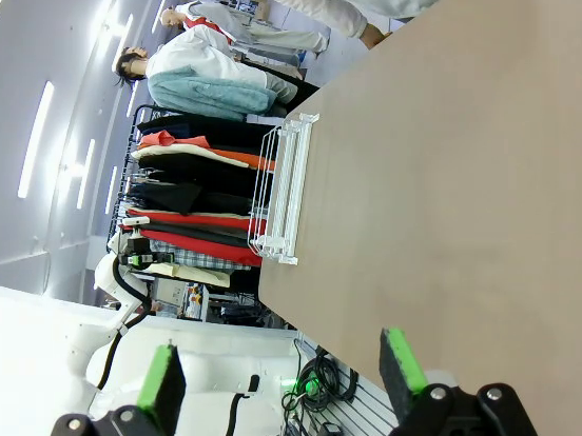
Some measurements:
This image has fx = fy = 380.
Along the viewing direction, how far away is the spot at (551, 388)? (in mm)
about 232 mm
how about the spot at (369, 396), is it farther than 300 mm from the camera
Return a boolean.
true
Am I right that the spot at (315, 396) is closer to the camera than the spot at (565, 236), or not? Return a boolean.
false
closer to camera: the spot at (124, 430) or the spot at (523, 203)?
the spot at (124, 430)
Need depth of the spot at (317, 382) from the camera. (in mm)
about 756 mm
